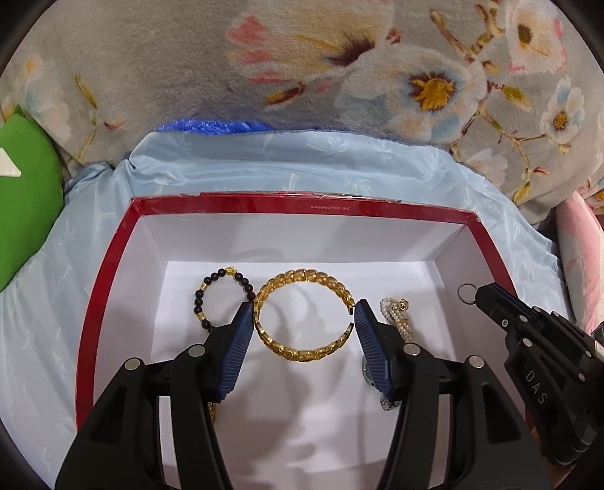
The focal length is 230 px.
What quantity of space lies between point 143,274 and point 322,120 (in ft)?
0.941

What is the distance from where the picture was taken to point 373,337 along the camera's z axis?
3.26 inches

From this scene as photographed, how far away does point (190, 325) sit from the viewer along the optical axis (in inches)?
7.22

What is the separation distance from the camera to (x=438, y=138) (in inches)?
11.78

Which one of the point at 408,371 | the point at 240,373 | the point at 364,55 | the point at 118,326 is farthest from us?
the point at 364,55

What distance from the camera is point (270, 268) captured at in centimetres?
23.0

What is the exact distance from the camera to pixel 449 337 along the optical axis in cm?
20.2

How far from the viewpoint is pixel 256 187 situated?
271mm

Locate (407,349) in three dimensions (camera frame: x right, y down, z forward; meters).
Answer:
(0.037, 0.037, 0.069)

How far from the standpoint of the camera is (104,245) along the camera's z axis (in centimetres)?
19.9

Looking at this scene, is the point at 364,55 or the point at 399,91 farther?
the point at 399,91

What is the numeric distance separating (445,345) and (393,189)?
20.4cm

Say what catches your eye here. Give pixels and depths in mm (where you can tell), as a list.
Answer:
- gold open bangle [304,315]
- red-rimmed box [113,271]: 125 mm
- black-bead bracelet [223,296]
- pearl bracelet [396,315]
- small metal ring [467,292]

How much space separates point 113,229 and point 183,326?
0.150 meters

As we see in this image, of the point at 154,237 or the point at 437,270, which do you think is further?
the point at 437,270

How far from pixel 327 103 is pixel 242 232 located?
208 millimetres

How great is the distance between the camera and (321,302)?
21.6 centimetres

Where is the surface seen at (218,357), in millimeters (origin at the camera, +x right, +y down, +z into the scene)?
(-29, 39, 70)
